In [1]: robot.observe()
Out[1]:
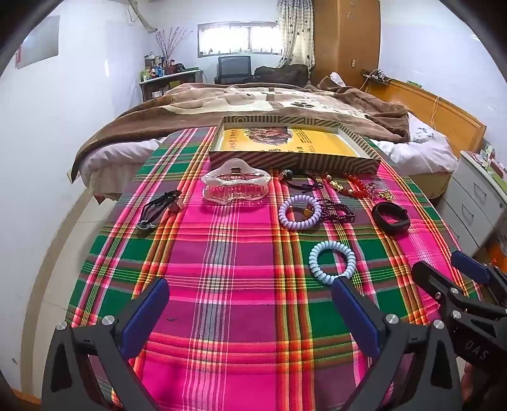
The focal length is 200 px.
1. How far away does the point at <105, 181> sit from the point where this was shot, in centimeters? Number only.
52.7
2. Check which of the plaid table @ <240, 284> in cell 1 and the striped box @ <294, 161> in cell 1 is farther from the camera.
striped box
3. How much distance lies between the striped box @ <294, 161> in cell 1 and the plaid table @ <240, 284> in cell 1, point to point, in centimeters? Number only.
22.6
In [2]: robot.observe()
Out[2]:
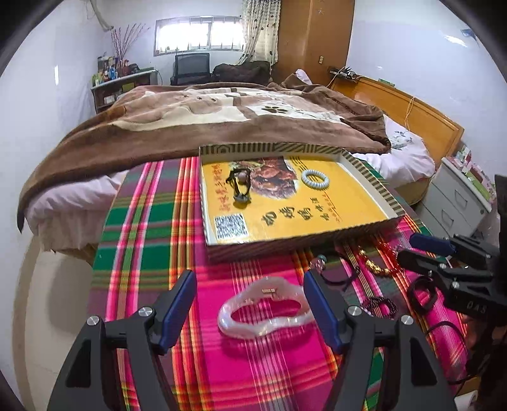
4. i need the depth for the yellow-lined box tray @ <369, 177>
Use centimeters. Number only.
34.1
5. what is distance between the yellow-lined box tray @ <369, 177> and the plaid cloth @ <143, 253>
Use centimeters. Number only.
41.8
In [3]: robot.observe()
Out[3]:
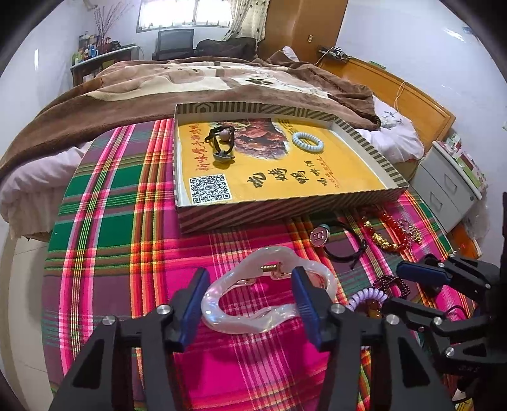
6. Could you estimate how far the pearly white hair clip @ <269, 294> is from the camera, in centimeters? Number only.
14.1
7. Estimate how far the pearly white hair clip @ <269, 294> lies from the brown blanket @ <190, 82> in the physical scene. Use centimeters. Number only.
78.2
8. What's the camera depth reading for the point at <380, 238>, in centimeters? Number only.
18.8
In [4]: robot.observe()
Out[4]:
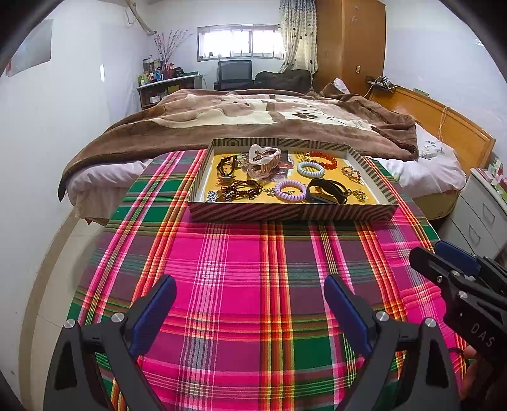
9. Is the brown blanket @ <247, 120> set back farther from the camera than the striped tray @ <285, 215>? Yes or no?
Yes
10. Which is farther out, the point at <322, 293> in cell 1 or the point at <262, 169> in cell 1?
point at <262, 169> in cell 1
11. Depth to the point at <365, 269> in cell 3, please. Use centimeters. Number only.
16.9
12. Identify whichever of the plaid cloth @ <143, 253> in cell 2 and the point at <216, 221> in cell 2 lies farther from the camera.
point at <216, 221> in cell 2
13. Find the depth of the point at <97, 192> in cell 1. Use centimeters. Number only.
53.5
